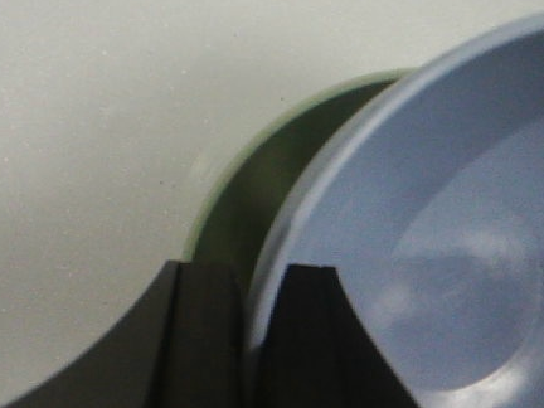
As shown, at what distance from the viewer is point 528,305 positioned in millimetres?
165

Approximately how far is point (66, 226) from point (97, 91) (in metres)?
0.047

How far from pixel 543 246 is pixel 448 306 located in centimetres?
2.8

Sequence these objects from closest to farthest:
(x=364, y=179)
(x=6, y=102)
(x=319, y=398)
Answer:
(x=319, y=398), (x=364, y=179), (x=6, y=102)

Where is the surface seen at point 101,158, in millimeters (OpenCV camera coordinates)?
(-58, -16, 206)

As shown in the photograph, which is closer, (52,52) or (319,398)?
(319,398)

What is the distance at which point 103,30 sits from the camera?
20.2 centimetres

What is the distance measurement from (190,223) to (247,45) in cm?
6.4

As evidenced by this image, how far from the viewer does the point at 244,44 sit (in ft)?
0.686

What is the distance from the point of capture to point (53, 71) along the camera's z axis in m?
0.201

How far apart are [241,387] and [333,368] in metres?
0.013

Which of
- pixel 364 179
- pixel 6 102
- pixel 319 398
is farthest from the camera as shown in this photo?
pixel 6 102

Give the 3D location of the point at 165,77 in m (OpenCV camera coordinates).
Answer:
(-0.036, -0.043, 0.207)

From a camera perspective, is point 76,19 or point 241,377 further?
point 76,19

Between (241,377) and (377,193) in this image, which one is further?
(377,193)

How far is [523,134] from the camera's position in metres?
0.146

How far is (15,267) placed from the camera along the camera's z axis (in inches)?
8.12

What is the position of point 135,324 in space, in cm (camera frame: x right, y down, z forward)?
(-2.0, 1.8, 9.1)

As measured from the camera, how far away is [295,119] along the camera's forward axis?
15.3 cm

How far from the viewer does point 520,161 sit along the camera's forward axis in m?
0.150

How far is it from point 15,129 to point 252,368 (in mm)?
142

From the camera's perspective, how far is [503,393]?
16.6 centimetres
